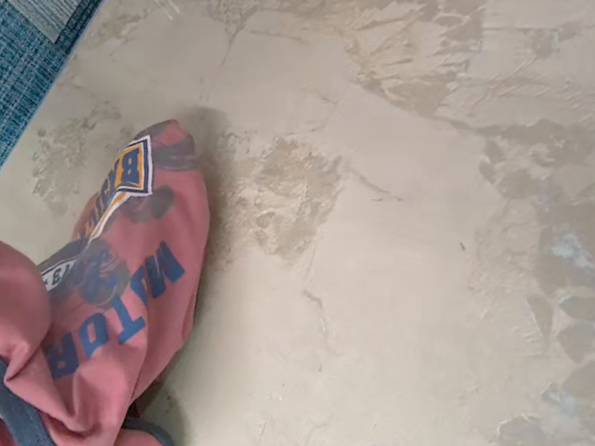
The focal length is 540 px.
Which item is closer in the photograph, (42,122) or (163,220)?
(163,220)

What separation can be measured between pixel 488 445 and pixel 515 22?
247 millimetres

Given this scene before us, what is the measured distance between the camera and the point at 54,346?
296 millimetres

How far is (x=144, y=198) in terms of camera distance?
34.8 centimetres

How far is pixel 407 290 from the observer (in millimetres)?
330

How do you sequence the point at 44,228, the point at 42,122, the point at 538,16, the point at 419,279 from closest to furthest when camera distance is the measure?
the point at 419,279
the point at 538,16
the point at 44,228
the point at 42,122

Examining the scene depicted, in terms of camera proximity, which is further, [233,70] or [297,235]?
[233,70]

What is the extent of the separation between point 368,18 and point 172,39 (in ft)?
0.72

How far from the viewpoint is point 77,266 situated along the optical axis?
33.3 cm

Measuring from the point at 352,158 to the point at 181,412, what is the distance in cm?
19.8

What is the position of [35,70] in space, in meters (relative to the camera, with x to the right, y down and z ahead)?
(-0.353, -0.192, 0.679)

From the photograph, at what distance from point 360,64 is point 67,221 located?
0.30 metres

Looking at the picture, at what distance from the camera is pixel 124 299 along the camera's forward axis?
1.025ft

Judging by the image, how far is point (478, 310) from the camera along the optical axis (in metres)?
0.31

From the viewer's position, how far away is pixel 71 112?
574 mm

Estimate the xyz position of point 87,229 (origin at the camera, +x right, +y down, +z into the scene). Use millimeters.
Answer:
(-154, 4, 379)

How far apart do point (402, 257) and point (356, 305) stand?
0.04 meters

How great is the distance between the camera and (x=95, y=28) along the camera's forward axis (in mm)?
628

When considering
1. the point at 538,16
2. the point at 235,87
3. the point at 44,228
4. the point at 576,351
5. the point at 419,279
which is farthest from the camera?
the point at 44,228

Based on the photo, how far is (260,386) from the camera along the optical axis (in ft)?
1.14

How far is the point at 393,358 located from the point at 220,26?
0.34m

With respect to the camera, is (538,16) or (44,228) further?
(44,228)

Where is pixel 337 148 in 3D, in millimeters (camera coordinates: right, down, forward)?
(26, -51, 393)
